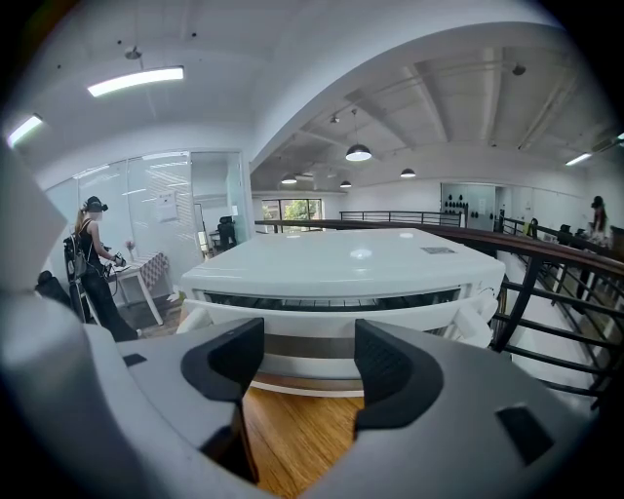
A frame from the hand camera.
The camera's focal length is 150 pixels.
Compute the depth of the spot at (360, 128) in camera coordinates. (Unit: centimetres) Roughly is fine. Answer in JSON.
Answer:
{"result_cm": 327}
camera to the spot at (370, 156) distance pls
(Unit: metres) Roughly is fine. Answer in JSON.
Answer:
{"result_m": 2.53}
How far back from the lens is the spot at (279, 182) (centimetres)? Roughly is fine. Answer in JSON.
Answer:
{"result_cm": 515}
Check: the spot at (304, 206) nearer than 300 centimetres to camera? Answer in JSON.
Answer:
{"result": false}
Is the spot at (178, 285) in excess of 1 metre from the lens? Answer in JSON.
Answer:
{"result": true}
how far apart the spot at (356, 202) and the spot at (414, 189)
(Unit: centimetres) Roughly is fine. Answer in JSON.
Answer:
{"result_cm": 244}
